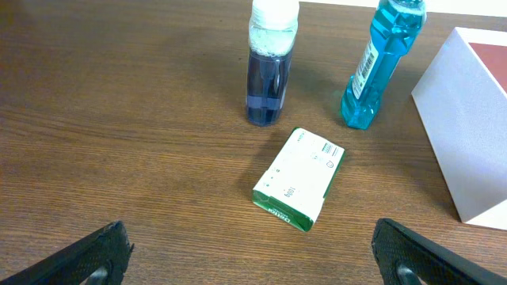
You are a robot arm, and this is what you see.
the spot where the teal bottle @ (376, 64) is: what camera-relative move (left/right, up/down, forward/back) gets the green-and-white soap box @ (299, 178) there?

7.3 cm right, 10.3 cm up, 1.4 cm forward

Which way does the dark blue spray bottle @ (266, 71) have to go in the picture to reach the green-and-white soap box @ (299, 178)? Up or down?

Down

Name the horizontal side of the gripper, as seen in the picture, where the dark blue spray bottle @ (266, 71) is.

Right

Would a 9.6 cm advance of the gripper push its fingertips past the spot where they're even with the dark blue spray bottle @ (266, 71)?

No

